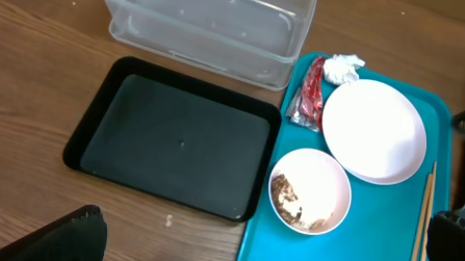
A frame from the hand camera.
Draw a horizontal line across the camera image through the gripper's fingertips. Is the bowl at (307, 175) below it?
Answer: no
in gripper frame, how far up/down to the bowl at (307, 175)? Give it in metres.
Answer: down 0.248
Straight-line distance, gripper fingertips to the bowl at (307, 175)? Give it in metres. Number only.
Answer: 0.427
